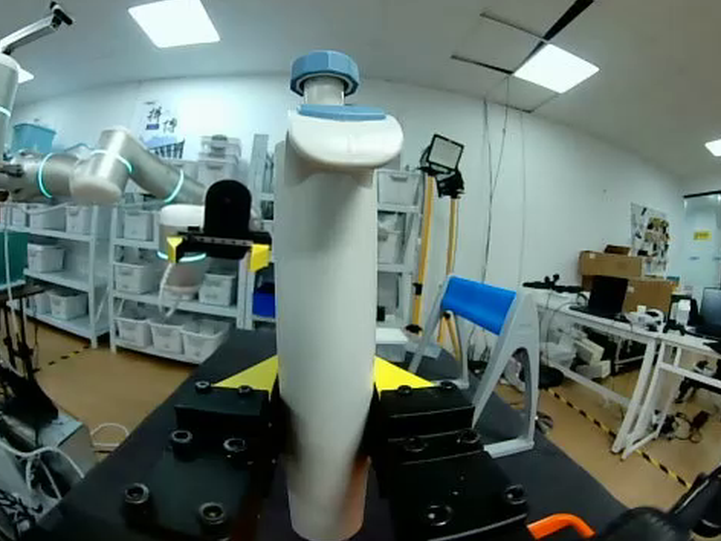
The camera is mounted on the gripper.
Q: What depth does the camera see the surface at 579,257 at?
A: 115.1 inches
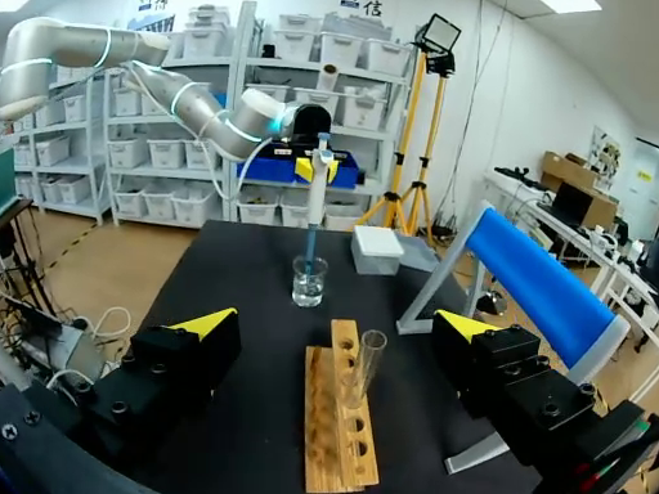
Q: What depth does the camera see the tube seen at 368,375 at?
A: 9.0 inches
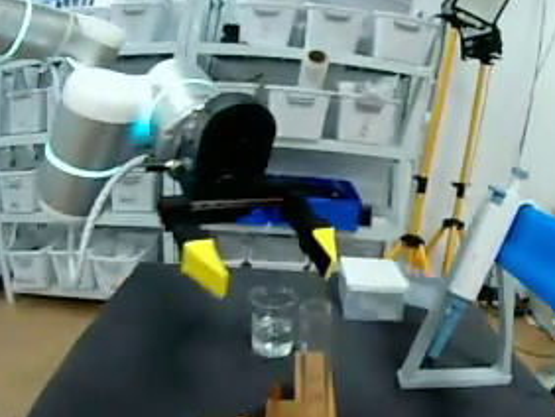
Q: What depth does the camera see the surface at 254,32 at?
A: 75.6 inches
